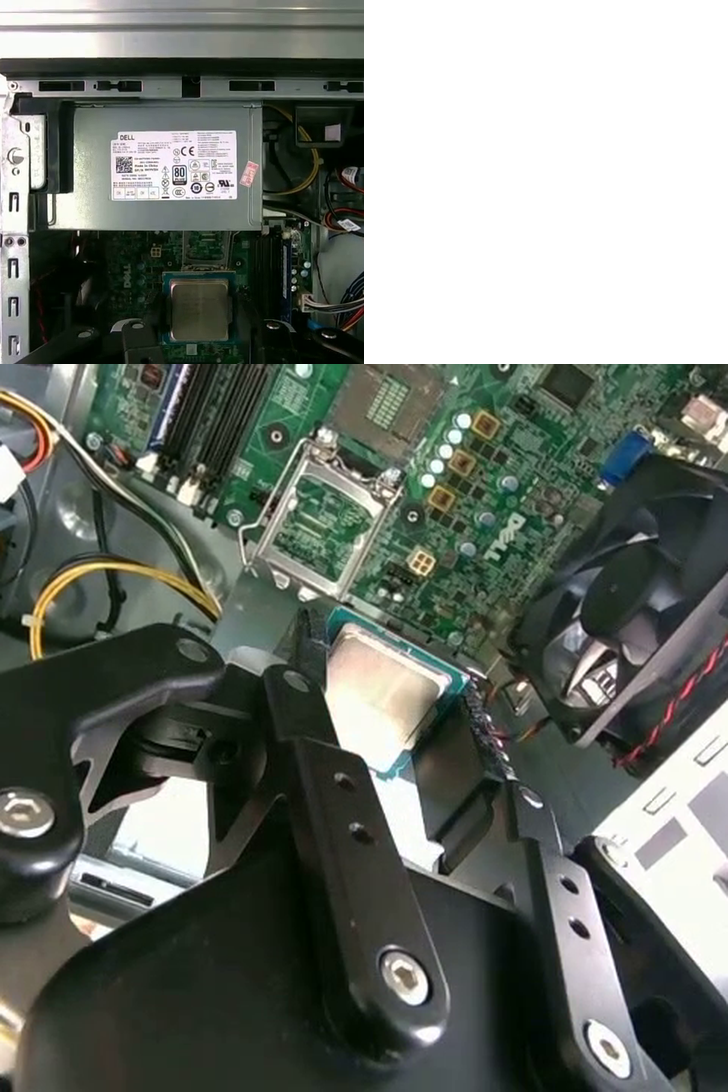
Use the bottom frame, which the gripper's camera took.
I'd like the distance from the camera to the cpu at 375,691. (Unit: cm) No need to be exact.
15
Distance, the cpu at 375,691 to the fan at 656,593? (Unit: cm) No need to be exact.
11
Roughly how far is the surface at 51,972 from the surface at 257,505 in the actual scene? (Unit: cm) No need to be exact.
27
